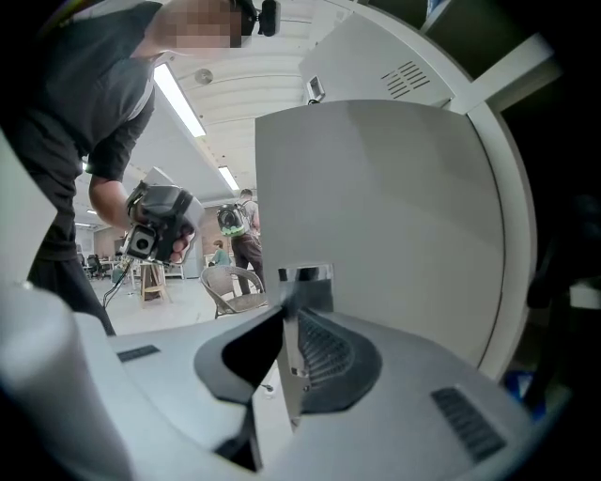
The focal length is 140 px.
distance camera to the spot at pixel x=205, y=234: 4096 millimetres
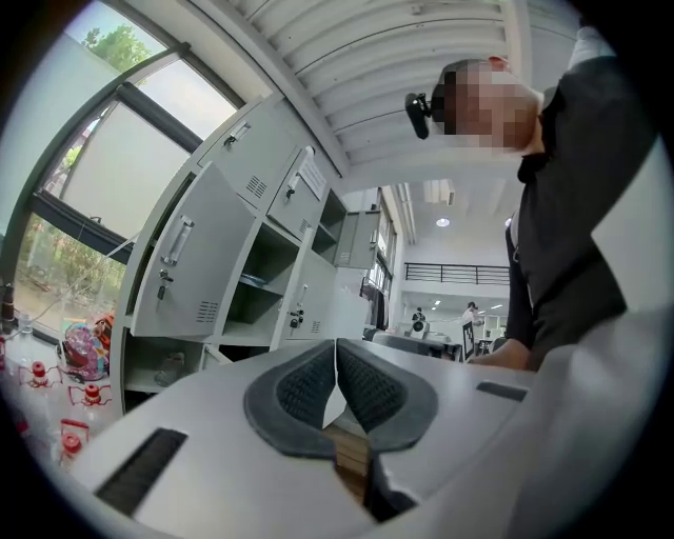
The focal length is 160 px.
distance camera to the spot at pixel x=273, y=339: 409 millimetres
